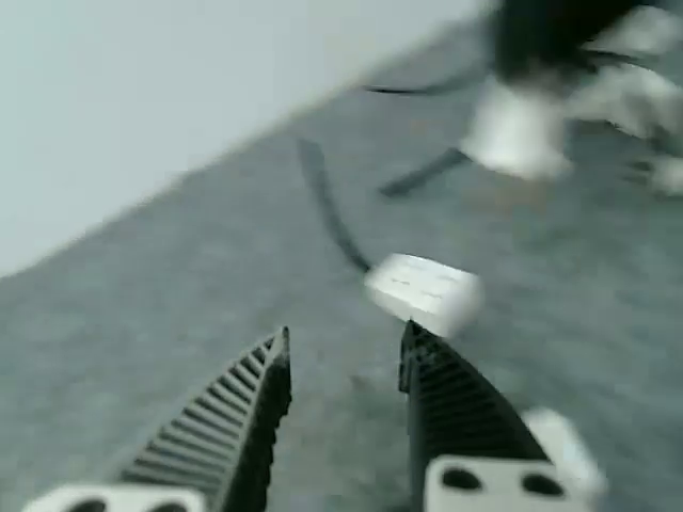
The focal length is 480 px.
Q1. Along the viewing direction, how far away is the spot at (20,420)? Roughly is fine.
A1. approx. 27 centimeters

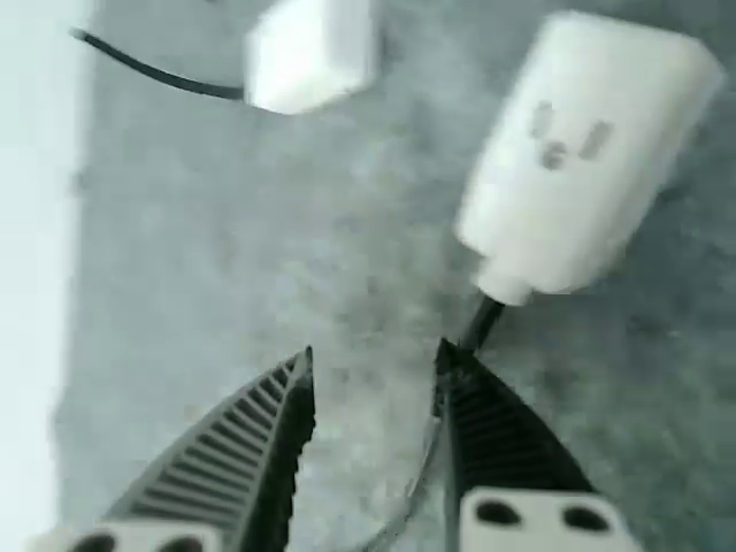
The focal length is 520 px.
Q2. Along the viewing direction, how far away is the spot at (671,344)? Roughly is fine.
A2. approx. 10 centimeters

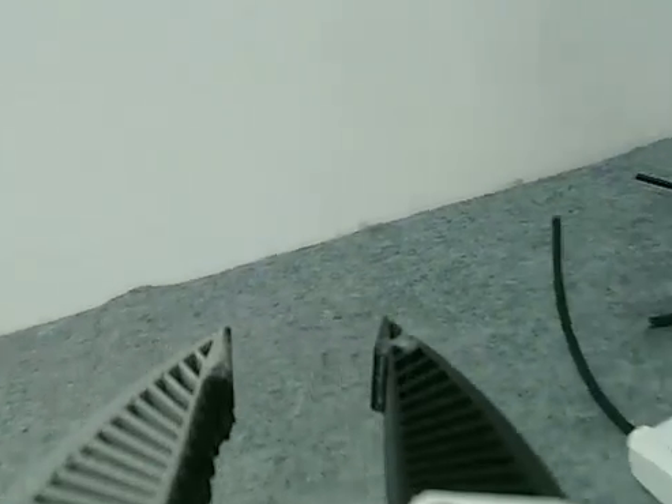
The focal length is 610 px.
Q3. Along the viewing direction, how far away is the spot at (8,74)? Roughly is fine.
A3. approx. 39 centimeters

